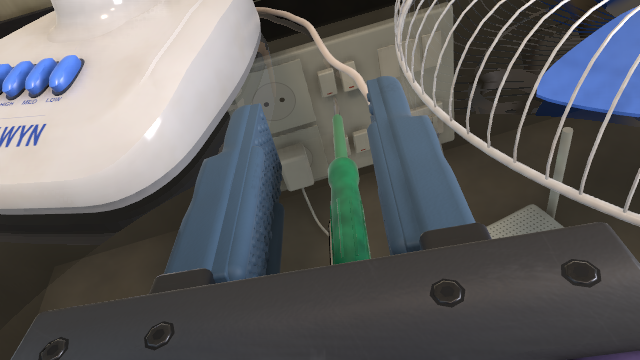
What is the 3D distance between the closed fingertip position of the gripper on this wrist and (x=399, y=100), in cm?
3.5

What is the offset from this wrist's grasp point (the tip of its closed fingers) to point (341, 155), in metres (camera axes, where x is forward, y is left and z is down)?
(0.060, -0.010, 0.007)

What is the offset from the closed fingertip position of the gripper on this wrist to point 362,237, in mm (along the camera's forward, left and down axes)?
(17, -16, 42)

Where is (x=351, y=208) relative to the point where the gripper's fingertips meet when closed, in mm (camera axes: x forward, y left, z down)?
(27, -13, 31)

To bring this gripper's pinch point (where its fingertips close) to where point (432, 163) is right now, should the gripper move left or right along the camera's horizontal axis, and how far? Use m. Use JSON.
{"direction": "right", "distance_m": 0.025}

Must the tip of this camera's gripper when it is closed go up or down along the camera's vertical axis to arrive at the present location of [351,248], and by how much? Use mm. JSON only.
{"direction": "down", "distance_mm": 45}

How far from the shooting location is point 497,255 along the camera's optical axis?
63 millimetres

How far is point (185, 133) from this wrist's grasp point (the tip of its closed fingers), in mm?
115

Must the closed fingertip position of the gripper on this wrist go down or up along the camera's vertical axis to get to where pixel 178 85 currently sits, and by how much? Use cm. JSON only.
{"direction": "up", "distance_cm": 3.3}

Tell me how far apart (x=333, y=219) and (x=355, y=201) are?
0.013 m

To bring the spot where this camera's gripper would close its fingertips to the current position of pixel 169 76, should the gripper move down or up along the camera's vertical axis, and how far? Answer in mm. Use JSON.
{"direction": "up", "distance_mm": 38}

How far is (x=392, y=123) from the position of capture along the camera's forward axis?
0.379 ft

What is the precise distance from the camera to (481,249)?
65 millimetres

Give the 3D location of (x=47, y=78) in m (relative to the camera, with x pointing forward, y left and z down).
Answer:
(0.258, 0.163, -0.061)

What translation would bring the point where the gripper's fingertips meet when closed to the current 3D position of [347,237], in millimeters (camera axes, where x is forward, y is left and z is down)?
(16, -10, 41)

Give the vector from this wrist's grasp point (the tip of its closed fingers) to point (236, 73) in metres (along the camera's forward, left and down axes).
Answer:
(0.138, 0.057, -0.053)

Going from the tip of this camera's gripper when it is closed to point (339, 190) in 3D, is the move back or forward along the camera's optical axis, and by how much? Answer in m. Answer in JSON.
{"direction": "forward", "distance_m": 0.037}

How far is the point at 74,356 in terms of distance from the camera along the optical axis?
0.066 m

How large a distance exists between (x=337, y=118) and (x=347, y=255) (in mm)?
98
